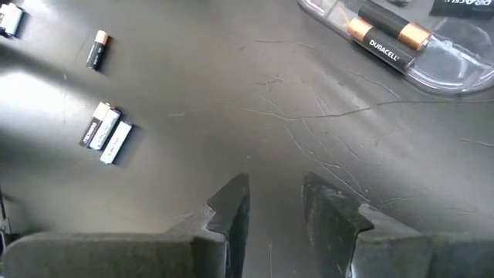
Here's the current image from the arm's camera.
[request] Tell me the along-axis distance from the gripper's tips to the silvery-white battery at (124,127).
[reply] 12.5 cm.
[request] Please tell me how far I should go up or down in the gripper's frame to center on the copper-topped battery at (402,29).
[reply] 6.6 cm up.
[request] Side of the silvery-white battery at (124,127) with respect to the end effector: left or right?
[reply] Left.
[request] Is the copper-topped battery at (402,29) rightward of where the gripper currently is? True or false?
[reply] True.
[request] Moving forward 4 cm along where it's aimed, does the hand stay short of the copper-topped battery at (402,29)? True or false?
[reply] True.
